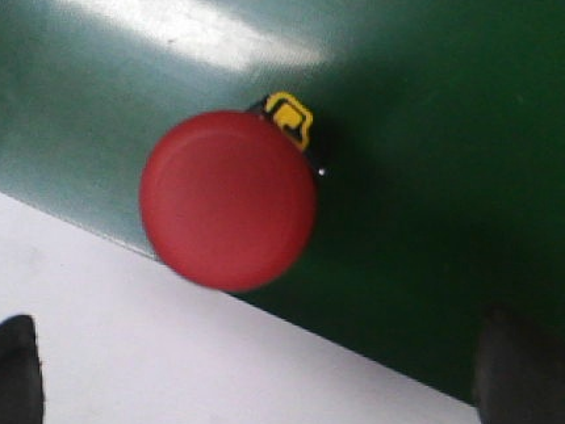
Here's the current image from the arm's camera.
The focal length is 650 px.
Tell me the distance from the viewpoint to the surface at [275, 349]. Measure in millimetres. Roughly is fine. Just the number.
296

So how far is the surface at [38, 173] from the surface at [251, 351], in millimetres? Roughly is fine. Just the number.
132

What is the true 3D distance from the surface at [124, 190] to the surface at [277, 169], in millimetres? Roughly is fine. Just the number.
103

How far from the camera would you say the surface at [277, 169] is, in millimetres? Roughly is fine. Just the number.
124

How far does the surface at [38, 173] lie from the point of view of this shot, in millimetres? Roughly is fine. Just the number.
213

What distance separates the surface at [251, 351] from the camera, in millimetres? Roughly is fine. Just the number.
297

Could you tell me how far apart the surface at [275, 349] and the surface at [80, 61] really are, in millimetres? Roughly is fine. Just the number.
156

What's the depth to the surface at [124, 190], in millimetres? Roughly is fine. Just the number.
213

